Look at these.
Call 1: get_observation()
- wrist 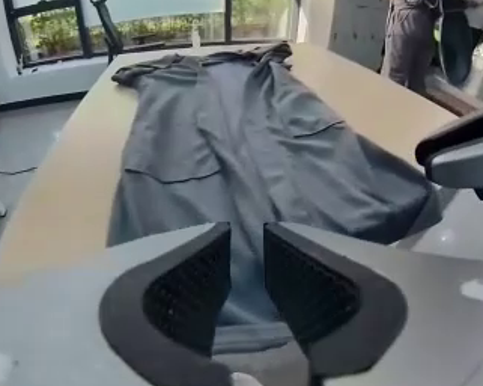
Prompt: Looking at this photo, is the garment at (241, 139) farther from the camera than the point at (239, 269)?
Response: Yes.

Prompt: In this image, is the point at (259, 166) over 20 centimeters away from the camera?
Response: Yes.

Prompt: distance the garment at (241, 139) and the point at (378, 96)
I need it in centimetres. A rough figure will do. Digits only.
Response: 46

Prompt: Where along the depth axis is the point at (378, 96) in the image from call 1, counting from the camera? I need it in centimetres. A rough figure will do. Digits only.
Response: 55

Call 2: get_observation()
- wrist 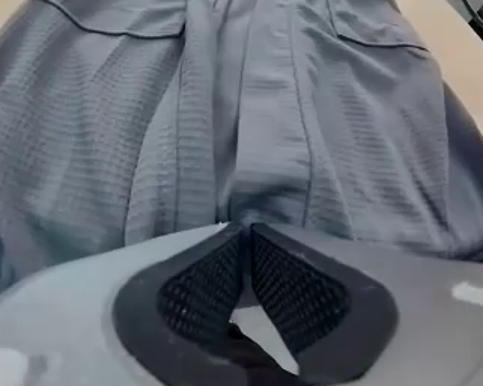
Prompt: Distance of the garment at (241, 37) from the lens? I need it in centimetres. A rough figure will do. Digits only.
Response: 16

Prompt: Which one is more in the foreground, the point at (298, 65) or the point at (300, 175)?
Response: point at (300, 175)

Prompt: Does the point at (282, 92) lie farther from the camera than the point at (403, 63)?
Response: No.

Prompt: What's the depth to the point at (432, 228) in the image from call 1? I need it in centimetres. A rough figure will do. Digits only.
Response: 29

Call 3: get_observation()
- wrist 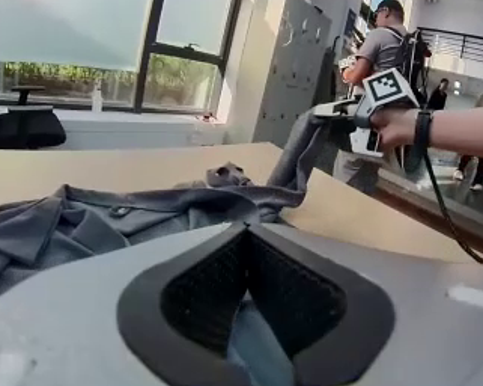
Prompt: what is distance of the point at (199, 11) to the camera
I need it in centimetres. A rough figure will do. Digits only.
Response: 173

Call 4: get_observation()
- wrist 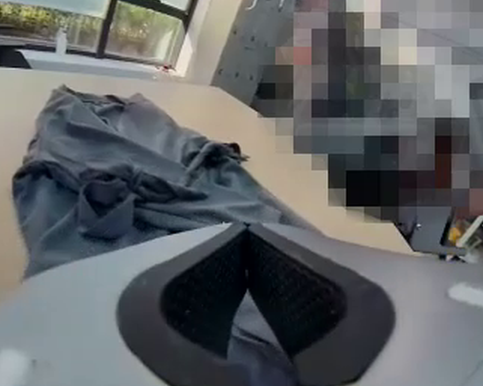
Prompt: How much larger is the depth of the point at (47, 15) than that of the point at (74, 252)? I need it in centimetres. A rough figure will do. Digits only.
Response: 95

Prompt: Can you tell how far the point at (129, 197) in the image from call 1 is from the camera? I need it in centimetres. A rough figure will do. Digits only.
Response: 28

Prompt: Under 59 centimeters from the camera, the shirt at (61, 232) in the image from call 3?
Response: Yes.

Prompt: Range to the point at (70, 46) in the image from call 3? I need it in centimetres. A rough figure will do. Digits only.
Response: 134

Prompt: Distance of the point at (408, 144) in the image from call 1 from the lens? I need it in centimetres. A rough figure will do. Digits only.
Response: 41

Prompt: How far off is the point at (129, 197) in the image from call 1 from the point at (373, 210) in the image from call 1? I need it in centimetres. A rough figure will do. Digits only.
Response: 31

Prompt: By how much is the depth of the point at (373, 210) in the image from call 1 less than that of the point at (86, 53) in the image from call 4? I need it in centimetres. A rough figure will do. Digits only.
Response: 133

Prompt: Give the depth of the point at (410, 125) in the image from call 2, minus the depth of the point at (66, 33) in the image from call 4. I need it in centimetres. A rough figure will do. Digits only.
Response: -124

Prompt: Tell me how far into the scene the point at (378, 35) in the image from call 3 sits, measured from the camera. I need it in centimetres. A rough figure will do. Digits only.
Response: 93

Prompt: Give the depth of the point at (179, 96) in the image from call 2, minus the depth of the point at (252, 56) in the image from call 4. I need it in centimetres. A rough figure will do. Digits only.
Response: -205

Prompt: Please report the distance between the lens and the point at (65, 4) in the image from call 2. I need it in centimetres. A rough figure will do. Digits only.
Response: 11

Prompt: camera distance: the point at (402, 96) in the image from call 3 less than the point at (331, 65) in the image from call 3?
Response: Yes.

